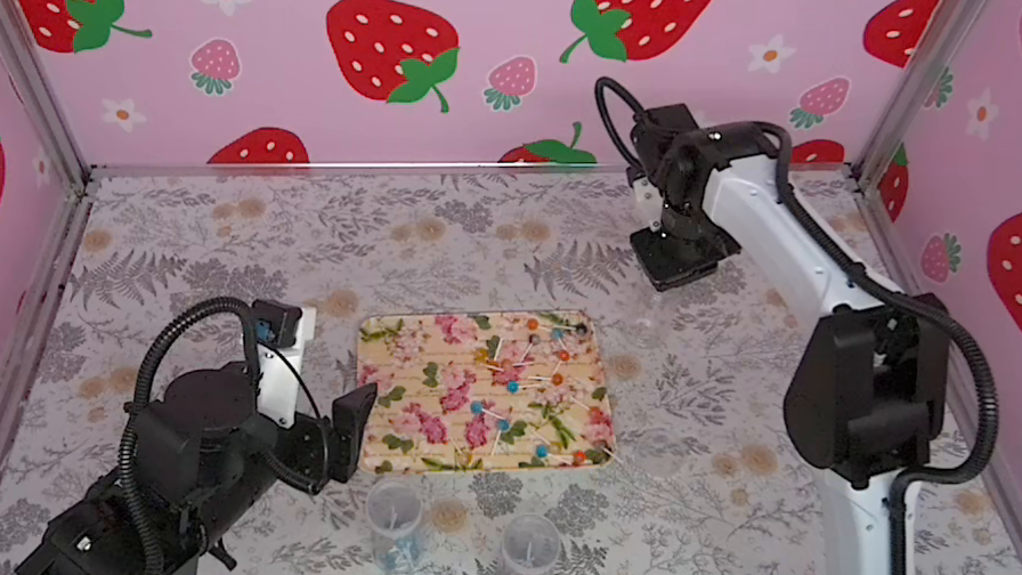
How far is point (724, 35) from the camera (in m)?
1.11
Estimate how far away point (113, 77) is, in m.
1.12
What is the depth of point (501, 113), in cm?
119.3
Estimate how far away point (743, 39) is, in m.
1.11
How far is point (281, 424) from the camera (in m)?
0.63
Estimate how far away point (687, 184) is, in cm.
75.0
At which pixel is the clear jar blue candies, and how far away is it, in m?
(398, 528), 0.794 m
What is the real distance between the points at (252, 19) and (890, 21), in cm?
83.2
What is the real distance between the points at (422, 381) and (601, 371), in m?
0.22
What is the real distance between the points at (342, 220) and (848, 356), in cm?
74.7
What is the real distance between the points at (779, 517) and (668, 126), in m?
0.45
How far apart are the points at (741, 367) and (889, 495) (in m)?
0.42
